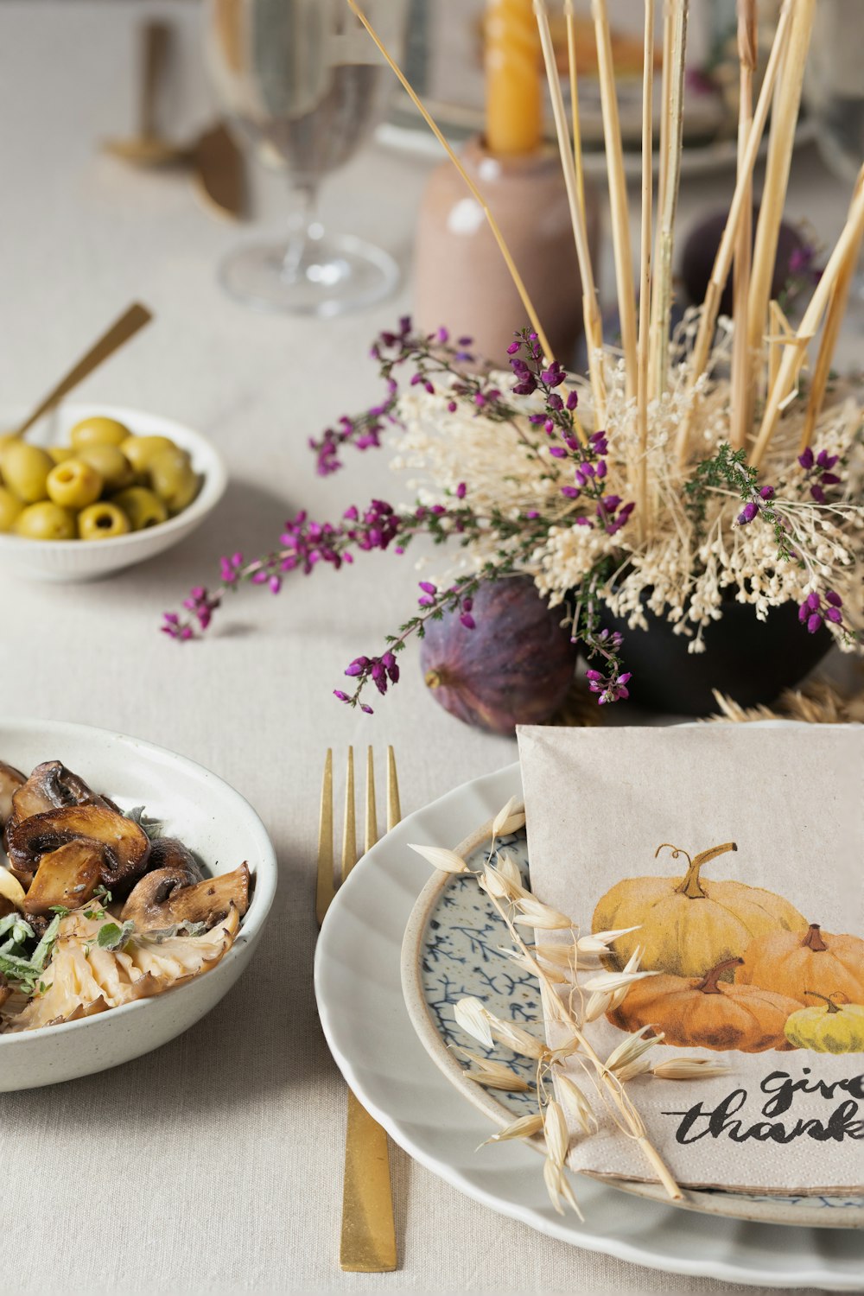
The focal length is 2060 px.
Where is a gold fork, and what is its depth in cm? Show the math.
Pixel: (362, 1127)
Edge pixels: (350, 751), (370, 1272)
Size in pixels = sqrt((370 - 350)^2 + (1272 - 751)^2) = 521 px
Physical size ≈ 16.6 cm
Depth = focal length * physical size / size in pixels = 2060 * 16.6 / 521 = 65.6 cm
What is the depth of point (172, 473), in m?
0.956
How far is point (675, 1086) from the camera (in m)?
0.643
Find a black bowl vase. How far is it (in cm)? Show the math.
Pixel: (723, 660)
Edge pixels: (591, 663), (829, 647)
Size in pixels = sqrt((829 - 591)^2 + (663 - 647)^2) = 239 px
Physical size ≈ 9.4 cm
Depth = focal length * physical size / size in pixels = 2060 * 9.4 / 239 = 81.0 cm
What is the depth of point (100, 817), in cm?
72.5
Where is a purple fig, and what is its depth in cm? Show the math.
Pixel: (500, 658)
Edge pixels: (435, 699), (562, 614)
Size in pixels = sqrt((562 - 435)^2 + (699 - 614)^2) = 153 px
Physical size ≈ 6.0 cm
Depth = focal length * physical size / size in pixels = 2060 * 6.0 / 153 = 80.8 cm
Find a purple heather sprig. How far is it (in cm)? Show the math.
Pixel: (568, 435)
Edge pixels: (516, 334), (614, 534)
Size in pixels = sqrt((614 - 516)^2 + (534 - 334)^2) = 223 px
Physical size ≈ 8.3 cm
Depth = focal length * physical size / size in pixels = 2060 * 8.3 / 223 = 76.7 cm
